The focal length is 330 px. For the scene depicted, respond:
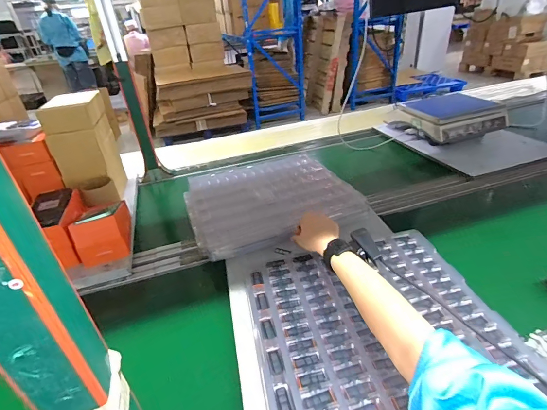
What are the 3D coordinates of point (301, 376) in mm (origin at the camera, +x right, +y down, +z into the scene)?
(41, 248, 476)

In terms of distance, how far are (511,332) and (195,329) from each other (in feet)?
1.673

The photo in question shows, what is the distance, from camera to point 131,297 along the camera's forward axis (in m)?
0.732

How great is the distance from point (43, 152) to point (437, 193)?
1.120 meters

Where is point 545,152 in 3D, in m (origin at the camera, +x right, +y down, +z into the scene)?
(0.962, -0.186, 1.162)

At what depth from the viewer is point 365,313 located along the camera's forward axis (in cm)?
47.1

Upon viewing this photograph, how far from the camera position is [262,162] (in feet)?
3.559

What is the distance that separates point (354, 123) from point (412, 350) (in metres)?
1.280

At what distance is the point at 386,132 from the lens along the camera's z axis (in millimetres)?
1389

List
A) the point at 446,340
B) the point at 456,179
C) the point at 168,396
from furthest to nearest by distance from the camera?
the point at 456,179 > the point at 168,396 > the point at 446,340

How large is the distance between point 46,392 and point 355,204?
716mm

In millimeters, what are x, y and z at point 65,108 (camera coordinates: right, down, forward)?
(-527, -245, 836)

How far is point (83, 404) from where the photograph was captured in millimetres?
245

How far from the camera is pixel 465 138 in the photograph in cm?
121.5

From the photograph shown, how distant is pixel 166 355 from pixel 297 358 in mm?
220

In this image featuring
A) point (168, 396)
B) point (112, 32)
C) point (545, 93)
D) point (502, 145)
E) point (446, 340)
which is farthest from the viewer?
point (545, 93)

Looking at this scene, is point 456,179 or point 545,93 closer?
point 456,179

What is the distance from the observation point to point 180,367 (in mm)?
529

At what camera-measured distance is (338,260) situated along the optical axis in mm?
533

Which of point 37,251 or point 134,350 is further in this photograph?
point 134,350

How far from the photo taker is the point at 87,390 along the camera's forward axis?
0.241 m

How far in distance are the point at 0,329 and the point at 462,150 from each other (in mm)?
1434

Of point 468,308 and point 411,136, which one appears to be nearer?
point 468,308
